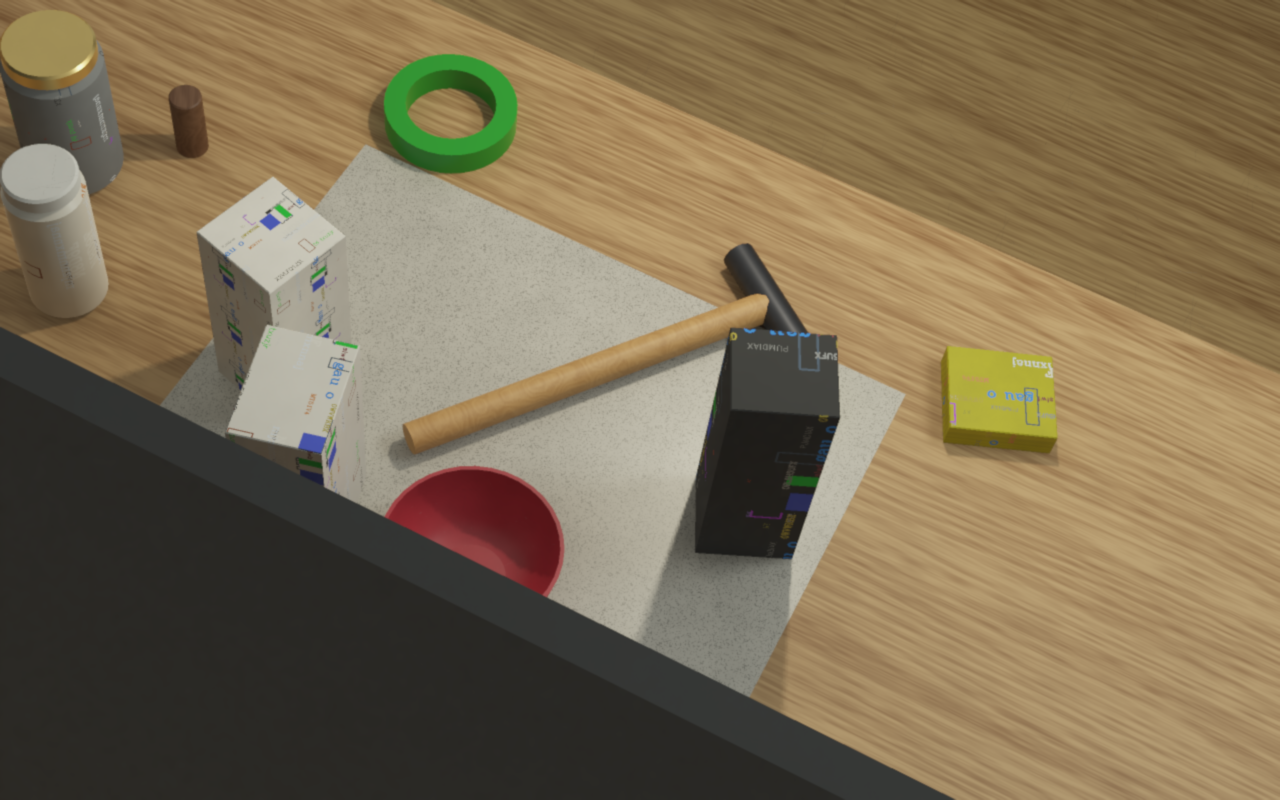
**Question:** Does the box seen at (766, 442) appear closer to the camera than the cylinder seen at (188, 121) in this picture? Reply YES or NO.
**Answer:** YES

**Question:** Guess how far the jar seen at (53, 230) is from the lens.
**Answer:** 1.40m

**Question:** Camera distance of point (273, 276)?
**Answer:** 1.33m

**Question:** Estimate the distance between the camera and point (1115, 335).
**Answer:** 1.59m

**Question:** Find the depth of point (1033, 391).
**Answer:** 1.52m

**Question:** Give me the range from the camera to point (950, 106).
**Answer:** 2.56m

**Question:** When you look at this picture and think about how far things are from the camera, which would you say is nearer, point (787, 148) or point (525, 396)?
**Answer:** point (525, 396)

**Question:** How far off is point (1156, 193) from whoever took this picture?
**Answer:** 2.51m

